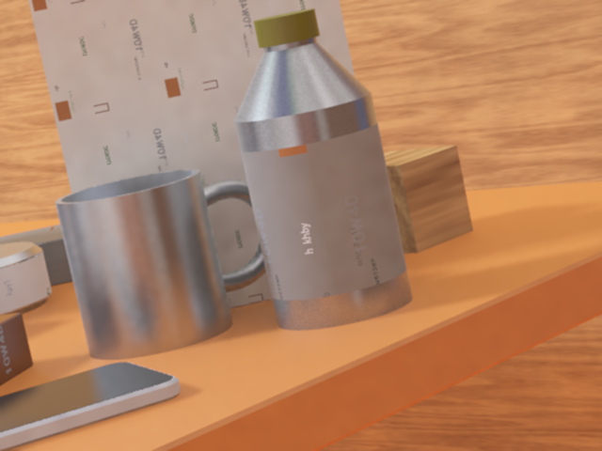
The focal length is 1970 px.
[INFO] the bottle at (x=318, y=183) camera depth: 36.1 inches.
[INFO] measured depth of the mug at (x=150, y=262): 37.2 inches.
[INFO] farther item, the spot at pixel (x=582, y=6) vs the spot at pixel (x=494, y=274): The spot at pixel (x=582, y=6).
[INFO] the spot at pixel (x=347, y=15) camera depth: 61.3 inches.
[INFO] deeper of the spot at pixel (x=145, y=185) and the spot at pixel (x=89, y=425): The spot at pixel (x=145, y=185).
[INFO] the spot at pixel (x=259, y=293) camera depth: 40.5 inches.
